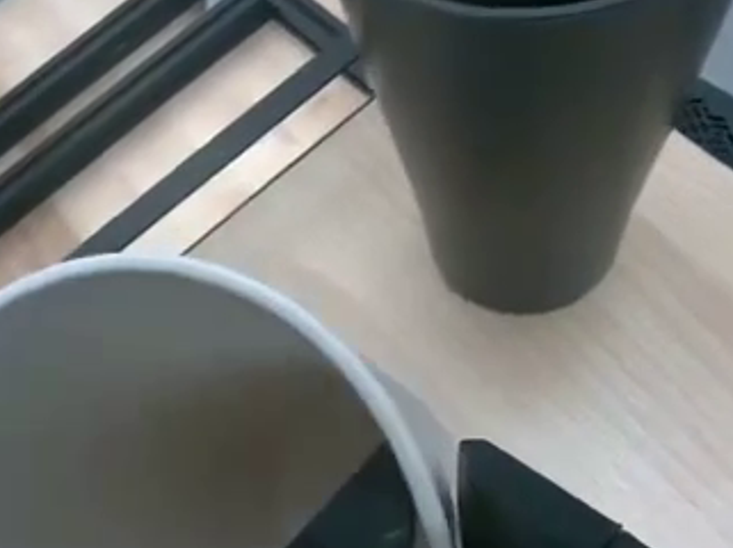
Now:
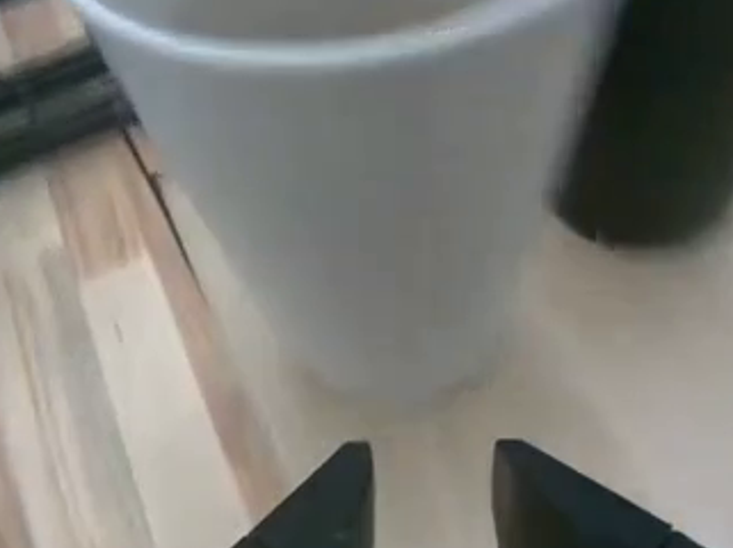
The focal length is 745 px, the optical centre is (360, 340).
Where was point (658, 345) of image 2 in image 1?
[574, 403]
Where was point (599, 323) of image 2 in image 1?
[517, 394]
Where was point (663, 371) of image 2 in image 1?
[583, 428]
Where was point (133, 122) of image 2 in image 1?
[24, 211]
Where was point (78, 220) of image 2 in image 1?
hidden
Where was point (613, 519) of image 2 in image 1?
on the gripper
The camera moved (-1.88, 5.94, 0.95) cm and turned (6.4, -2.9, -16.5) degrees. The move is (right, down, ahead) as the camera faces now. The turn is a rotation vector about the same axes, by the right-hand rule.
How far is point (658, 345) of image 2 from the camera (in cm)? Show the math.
Same point in image 1: (574, 403)
Lens distortion: small
Without the rotation = (574, 403) rotated by (-6.4, 2.9, 16.5) degrees = (580, 555)
Parallax in y = 555 - 345 = 210 px
Pixels from centre = 555 - 340 = 215 px
Depth = (focal length * move down - pixels from centre * move ahead) / parallax = (745 * 5.94 - 215 * 0.95) / 210 = (4425.3 - 204.25) / 210 = 4221.05 / 210 = 20.1 cm
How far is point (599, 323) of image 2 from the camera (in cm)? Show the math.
Same point in image 1: (517, 394)
Lens distortion: small
Without the rotation = (517, 394) rotated by (-6.4, 2.9, 16.5) degrees = (525, 528)
Parallax in y = 528 - 323 = 205 px
Pixels from centre = 528 - 340 = 188 px
Depth = (focal length * move down - pixels from centre * move ahead) / parallax = (745 * 5.94 - 188 * 0.95) / 205 = (4425.3 - 178.6) / 205 = 4246.7 / 205 = 20.7 cm
